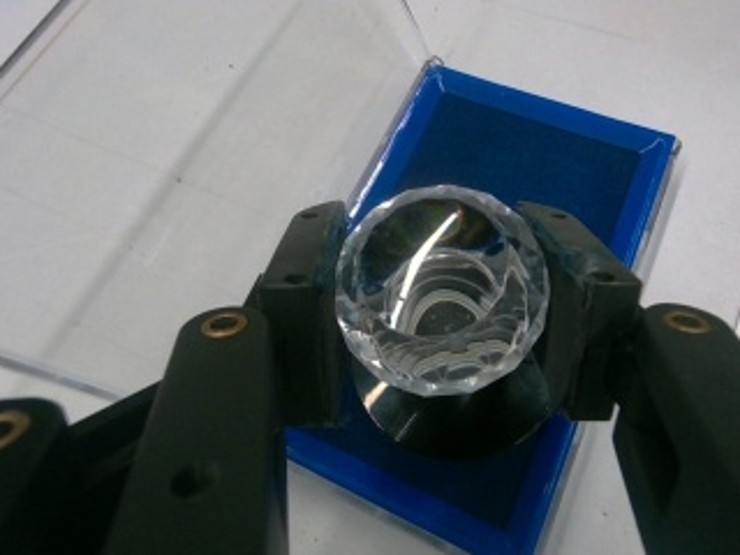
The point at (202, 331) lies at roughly 79 mm from the camera.
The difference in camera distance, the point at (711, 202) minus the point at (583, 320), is 75 mm.
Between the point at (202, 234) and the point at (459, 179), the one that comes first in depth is the point at (459, 179).
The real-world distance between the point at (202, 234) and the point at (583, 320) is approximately 138 mm.
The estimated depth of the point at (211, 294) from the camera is 170 mm.
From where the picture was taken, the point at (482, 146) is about 157 mm away.
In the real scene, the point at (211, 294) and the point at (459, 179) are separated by 89 mm, point to point.
